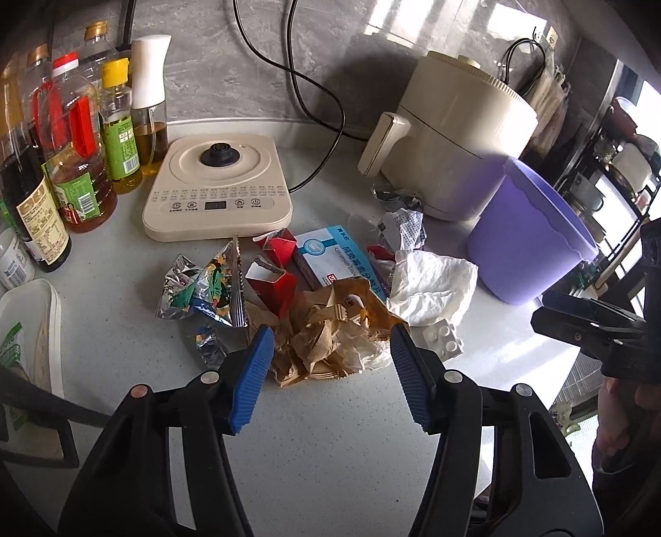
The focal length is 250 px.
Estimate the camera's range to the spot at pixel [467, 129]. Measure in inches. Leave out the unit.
10.7
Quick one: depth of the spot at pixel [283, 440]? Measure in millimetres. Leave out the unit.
155
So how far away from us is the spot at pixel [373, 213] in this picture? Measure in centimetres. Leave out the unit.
36.0
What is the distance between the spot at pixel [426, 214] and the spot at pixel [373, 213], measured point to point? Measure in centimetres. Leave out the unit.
9.7
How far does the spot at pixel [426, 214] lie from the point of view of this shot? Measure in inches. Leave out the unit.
15.2
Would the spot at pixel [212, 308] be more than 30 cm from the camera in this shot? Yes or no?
no
